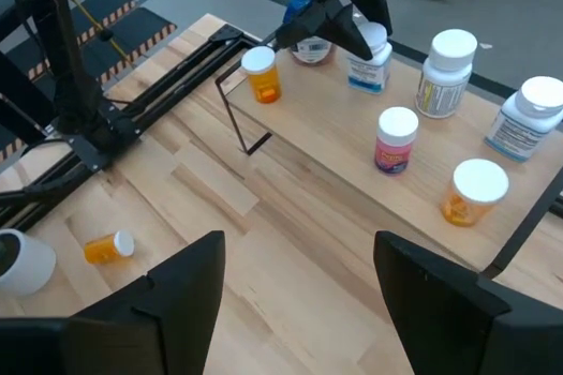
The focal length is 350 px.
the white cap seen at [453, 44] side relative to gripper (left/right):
right
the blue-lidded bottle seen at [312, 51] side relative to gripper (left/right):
right
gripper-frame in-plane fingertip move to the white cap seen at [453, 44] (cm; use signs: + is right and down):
[17.6, -6.6]
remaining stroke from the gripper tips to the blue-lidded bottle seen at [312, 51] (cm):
42.9
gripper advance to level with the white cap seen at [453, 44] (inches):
11.2
